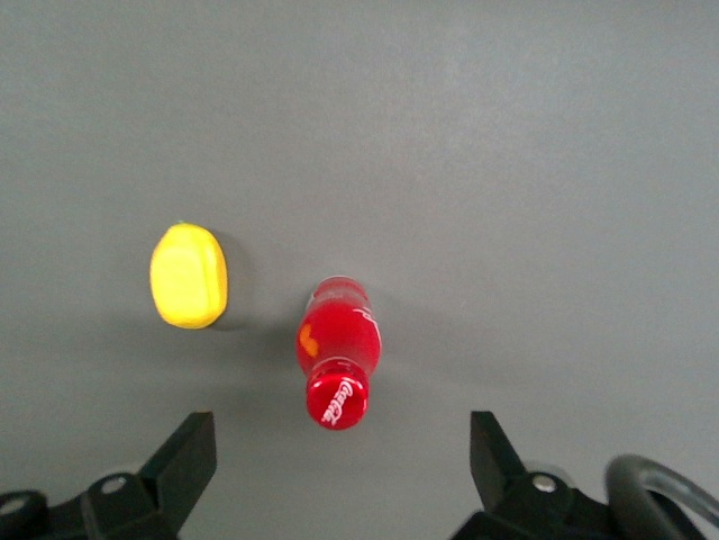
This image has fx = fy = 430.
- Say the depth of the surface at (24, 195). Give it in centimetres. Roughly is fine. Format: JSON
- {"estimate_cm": 33}
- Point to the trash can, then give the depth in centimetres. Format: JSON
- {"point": null, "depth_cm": null}
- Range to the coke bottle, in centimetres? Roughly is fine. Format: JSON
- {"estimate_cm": 20}
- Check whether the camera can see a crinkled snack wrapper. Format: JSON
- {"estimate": false}
